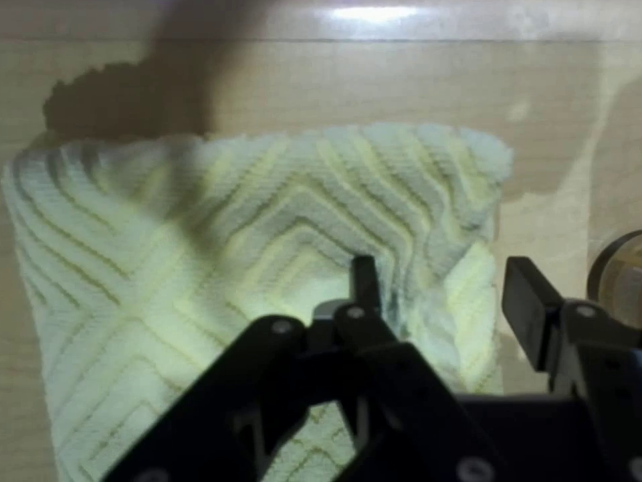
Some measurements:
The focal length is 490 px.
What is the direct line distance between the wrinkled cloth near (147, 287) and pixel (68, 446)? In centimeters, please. 6.3 cm
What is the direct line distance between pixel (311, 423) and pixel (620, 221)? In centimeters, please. 14.3 cm
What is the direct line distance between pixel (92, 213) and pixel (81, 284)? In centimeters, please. 2.4 cm
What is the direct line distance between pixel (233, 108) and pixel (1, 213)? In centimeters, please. 9.9 cm
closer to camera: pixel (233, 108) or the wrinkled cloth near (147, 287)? The wrinkled cloth near (147, 287)
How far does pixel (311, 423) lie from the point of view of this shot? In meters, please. 0.168 m
